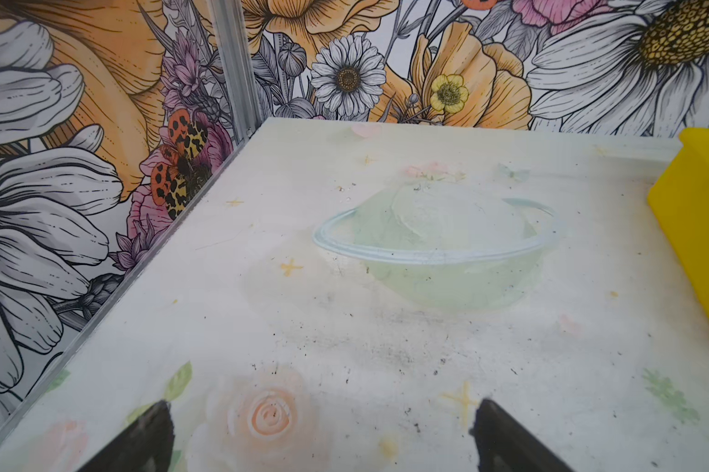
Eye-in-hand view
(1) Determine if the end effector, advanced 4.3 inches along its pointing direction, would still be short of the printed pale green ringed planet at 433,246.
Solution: yes
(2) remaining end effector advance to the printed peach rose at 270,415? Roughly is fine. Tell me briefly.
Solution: Roughly 3 inches.
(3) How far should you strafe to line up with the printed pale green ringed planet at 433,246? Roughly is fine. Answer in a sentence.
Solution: My estimate is 5 inches right.
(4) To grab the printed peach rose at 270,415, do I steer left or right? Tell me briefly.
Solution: left
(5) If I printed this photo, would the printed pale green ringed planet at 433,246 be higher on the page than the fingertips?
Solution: Yes.
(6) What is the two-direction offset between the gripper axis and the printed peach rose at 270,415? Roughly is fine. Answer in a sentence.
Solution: Shift 2 inches left and 4 inches down.
